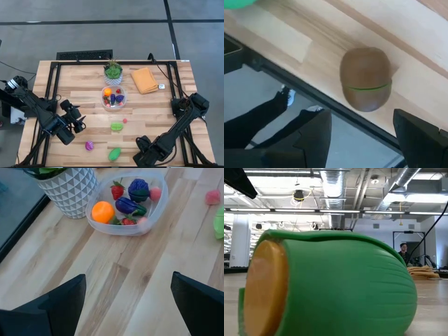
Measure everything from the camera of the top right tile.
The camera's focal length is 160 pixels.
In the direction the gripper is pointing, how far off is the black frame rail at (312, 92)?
About 4 inches.
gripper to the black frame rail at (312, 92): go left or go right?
Left.
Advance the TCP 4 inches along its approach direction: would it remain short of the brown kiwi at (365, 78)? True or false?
False.
